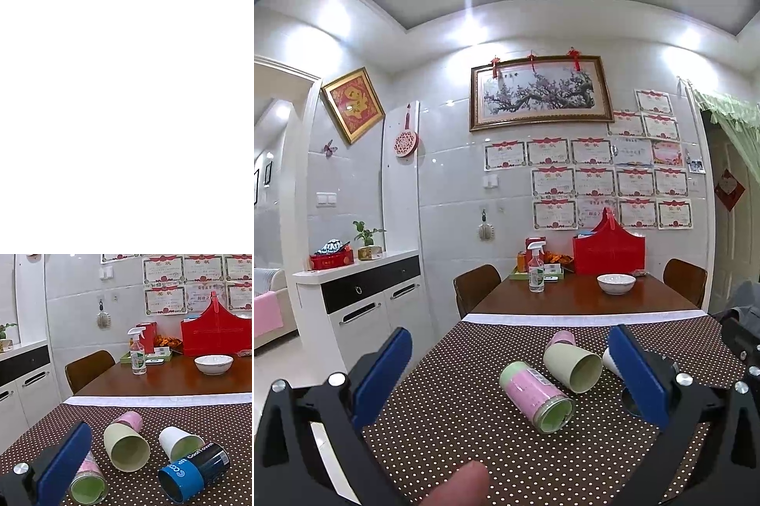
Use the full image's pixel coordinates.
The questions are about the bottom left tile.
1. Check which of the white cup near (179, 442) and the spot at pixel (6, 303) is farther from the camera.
That would be the spot at pixel (6, 303).
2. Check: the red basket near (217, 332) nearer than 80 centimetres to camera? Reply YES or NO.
NO
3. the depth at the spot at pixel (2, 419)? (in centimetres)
I'd estimate 129.5 centimetres.
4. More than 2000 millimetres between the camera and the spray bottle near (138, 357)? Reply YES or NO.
NO
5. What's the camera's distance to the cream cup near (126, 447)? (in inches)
17.6 inches from the camera.
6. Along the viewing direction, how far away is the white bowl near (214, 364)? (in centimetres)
Approximately 86.1 centimetres.
